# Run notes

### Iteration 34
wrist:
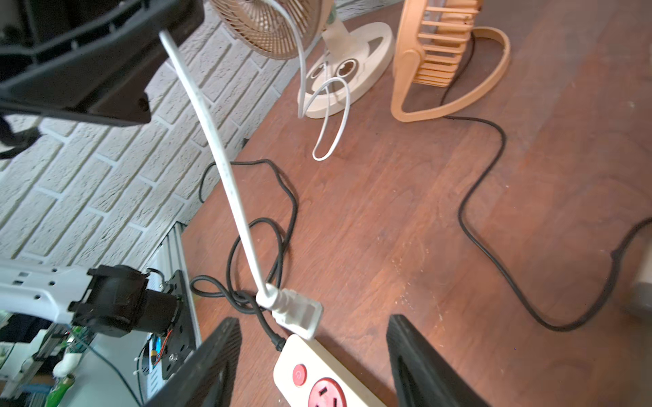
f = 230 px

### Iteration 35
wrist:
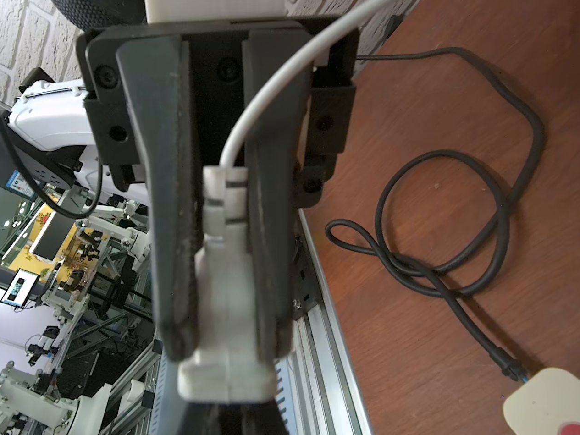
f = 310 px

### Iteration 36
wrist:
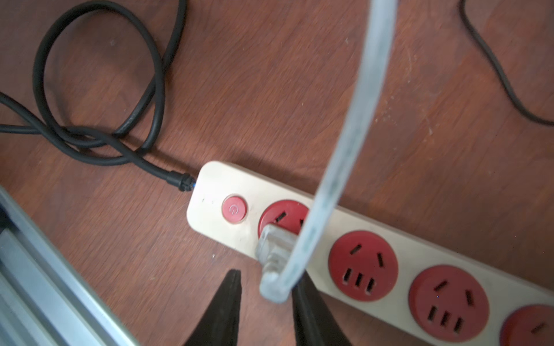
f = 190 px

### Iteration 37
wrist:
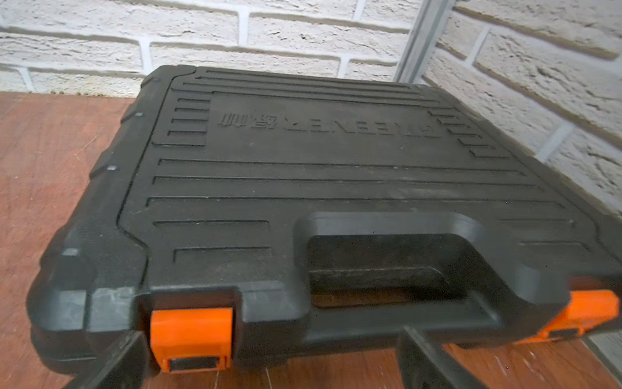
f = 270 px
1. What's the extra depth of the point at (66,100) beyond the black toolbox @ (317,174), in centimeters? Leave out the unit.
13.3
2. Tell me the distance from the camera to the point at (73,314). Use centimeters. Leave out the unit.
9.7
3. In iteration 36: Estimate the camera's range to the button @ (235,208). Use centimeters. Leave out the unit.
12.4
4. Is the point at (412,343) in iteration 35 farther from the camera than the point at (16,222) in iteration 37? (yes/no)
yes
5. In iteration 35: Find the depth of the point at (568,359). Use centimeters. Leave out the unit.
23.1
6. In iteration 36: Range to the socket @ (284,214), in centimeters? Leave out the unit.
11.7
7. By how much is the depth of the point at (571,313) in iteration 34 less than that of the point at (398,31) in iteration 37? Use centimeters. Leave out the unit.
30.4
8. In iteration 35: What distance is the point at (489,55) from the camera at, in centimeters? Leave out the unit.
36.5
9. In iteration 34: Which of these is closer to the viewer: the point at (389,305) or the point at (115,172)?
point at (389,305)
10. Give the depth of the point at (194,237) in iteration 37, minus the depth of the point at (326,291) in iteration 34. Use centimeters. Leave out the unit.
-13.4
